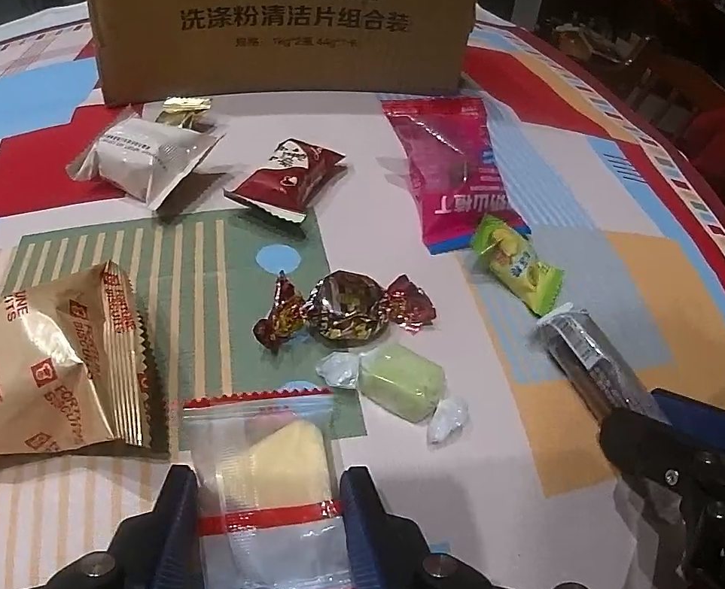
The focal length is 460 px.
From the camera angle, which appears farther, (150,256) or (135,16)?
(135,16)

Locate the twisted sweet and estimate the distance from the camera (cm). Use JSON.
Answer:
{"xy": [344, 309], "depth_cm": 14.9}

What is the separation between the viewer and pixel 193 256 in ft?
0.565

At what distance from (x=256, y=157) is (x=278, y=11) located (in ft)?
0.316

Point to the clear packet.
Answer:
(265, 490)

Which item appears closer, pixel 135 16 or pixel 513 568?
pixel 513 568

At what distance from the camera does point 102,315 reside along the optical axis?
11.8cm

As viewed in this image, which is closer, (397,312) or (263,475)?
(263,475)

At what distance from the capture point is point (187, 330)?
5.88 inches

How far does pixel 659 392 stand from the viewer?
0.151 m

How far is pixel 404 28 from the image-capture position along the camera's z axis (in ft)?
0.846

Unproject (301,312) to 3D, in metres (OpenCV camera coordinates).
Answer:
(-0.020, 0.006, 0.149)

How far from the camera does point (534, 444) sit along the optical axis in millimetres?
144

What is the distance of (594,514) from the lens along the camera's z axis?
130mm

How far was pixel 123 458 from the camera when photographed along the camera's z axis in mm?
116

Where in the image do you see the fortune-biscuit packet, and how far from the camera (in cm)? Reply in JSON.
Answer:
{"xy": [47, 368], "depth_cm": 9.5}

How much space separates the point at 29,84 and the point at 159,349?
317 mm

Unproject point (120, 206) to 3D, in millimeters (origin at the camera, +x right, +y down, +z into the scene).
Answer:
(-107, -43, 187)

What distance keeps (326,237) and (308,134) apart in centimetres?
8.7

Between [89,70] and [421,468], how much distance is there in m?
0.376
